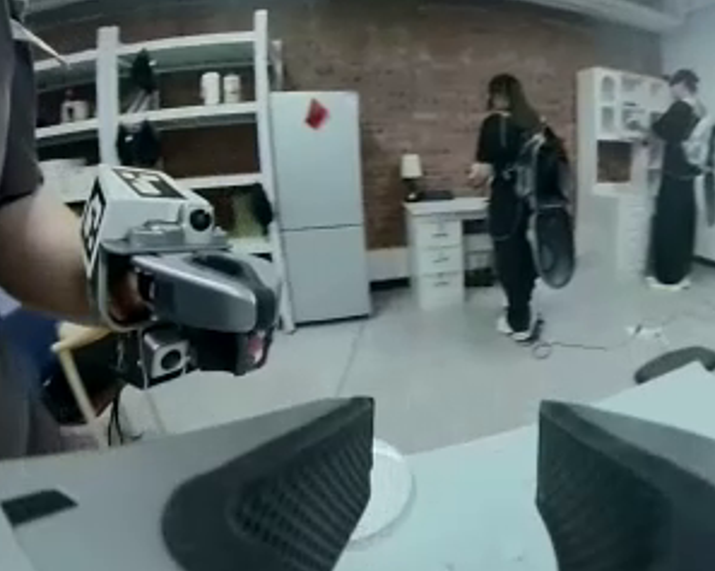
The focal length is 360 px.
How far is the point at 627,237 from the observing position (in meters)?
2.519

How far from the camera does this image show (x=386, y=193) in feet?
9.631

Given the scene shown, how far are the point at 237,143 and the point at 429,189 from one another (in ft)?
5.228

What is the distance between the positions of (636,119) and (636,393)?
3532 mm

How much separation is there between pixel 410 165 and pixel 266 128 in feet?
3.850

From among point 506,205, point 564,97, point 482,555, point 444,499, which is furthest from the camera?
point 564,97

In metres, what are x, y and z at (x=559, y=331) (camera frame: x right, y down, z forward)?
(1.263, 0.329, 2.091)

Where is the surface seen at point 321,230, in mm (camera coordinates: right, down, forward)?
(-238, -351, 2373)

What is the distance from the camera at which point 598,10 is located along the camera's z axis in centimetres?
227.6

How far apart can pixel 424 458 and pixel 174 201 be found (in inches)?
15.92

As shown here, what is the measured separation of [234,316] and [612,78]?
12.154 feet

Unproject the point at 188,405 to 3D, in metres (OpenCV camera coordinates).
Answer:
(-0.854, 0.608, 1.836)

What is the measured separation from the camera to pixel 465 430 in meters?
1.513

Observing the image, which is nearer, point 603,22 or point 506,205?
point 506,205

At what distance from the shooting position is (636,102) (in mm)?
2513

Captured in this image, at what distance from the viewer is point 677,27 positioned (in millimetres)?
2253

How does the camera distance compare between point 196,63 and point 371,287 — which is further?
point 371,287

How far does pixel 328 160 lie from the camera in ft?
7.336

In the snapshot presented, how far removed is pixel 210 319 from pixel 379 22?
311.7 cm

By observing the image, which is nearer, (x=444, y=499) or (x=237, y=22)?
(x=444, y=499)

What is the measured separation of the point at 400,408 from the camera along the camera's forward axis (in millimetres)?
1713

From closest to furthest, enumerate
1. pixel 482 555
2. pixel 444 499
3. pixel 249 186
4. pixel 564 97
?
1. pixel 482 555
2. pixel 444 499
3. pixel 249 186
4. pixel 564 97

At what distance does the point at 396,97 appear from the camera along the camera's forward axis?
2.697 m
